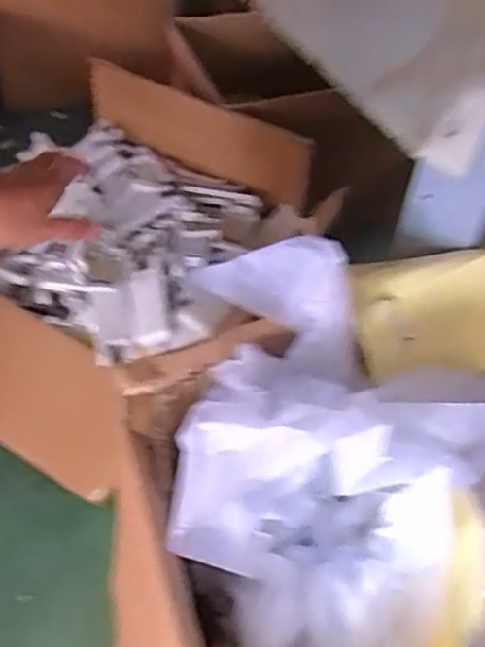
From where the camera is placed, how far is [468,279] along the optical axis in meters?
0.41

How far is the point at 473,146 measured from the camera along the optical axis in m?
0.38

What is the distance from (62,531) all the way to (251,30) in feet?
2.40

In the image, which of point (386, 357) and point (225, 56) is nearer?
point (386, 357)

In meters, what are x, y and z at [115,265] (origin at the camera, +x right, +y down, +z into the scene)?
(-0.144, -0.069, 0.764)

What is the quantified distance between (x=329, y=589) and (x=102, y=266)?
1.682 ft

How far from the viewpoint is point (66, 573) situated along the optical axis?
72.6cm

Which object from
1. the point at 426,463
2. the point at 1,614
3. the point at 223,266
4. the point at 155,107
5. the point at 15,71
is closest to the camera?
the point at 426,463

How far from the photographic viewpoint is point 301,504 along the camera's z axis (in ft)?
1.19

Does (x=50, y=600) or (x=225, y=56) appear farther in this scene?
(x=225, y=56)

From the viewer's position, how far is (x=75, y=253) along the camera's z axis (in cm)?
74.1

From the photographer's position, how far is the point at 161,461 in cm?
35.8

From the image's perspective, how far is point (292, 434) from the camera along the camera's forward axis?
0.28m

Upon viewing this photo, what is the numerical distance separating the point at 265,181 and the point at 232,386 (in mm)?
533

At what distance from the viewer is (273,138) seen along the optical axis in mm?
767

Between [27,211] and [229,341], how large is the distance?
20.2 centimetres

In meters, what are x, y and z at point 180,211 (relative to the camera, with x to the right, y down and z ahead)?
(-0.075, -0.139, 0.806)

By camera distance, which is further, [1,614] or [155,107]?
[155,107]

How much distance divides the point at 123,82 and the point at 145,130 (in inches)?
2.77

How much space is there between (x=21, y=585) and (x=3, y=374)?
212 mm

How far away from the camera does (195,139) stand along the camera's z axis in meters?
0.83

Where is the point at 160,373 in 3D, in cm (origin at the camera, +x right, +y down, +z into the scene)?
(-4.4, 2.6, 37.7)

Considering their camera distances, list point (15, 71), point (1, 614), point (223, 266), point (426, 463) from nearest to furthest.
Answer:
point (426, 463), point (223, 266), point (1, 614), point (15, 71)
